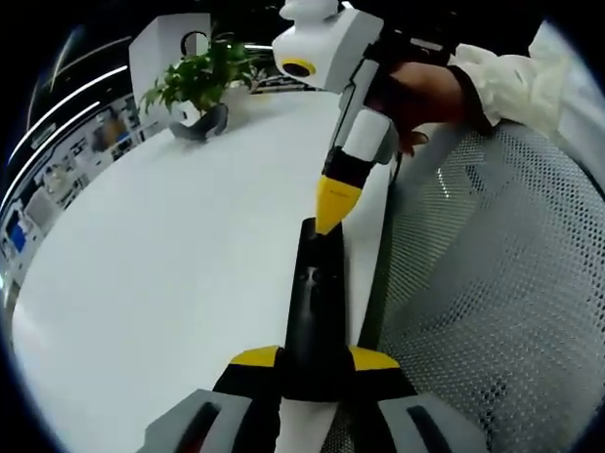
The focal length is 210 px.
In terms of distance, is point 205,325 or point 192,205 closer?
point 205,325

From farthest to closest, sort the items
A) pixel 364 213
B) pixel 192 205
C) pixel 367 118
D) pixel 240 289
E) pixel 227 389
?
pixel 192 205
pixel 364 213
pixel 240 289
pixel 367 118
pixel 227 389

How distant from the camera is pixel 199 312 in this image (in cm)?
14.0

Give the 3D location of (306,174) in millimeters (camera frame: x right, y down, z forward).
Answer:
(5, -73, 282)

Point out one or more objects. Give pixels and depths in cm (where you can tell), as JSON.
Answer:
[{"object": "white table", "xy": [169, 267], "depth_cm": 17.6}, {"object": "black remote control", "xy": [315, 296], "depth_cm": 11.9}, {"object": "mesh chair", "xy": [493, 306]}, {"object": "potted plant", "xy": [202, 76]}]

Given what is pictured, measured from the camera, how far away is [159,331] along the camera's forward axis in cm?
12.6

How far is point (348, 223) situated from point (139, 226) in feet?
0.935

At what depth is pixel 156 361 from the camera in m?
0.106

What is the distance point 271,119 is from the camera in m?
0.555

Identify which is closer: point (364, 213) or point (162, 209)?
point (364, 213)

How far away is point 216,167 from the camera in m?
0.331

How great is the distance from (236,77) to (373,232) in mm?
587

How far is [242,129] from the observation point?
50.4cm

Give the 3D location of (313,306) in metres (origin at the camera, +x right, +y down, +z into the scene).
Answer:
(0.006, 0.047, 0.115)

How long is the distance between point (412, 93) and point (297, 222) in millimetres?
158

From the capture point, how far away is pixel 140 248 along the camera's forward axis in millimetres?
200

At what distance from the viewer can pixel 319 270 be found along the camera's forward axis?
133mm
